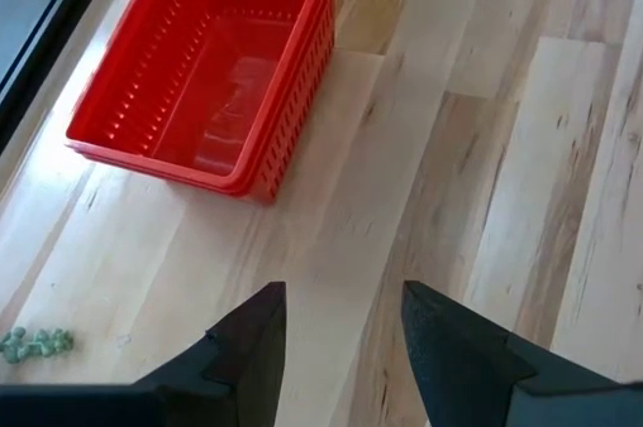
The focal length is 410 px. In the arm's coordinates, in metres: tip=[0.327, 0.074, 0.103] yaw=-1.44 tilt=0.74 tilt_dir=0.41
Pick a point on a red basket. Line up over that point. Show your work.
Red basket: at (195, 102)
Where the gripper would land: (386, 342)
Gap right in the image ≈ -0.116 m
Gap up in the image ≈ 0.159 m
Image right, in the arm's axes = (cos(yaw), sin(yaw)) = (cos(-1.44), sin(-1.44)) = (0.130, -0.991)
Image up, in the arm's axes = (-sin(yaw), cos(yaw)) = (0.991, 0.130)
Move = gap right × image right + gap up × image up = -0.116 × (0.130, -0.991) + 0.159 × (0.991, 0.130) = (0.142, 0.136) m
Goal = tip + move = (0.327, 0.074) + (0.142, 0.136) = (0.469, 0.210) m
Length of the move = √(0.142² + 0.136²) = 0.197 m
Lined up already (within 0.02 m)? 0.197 ≥ 0.02, so no
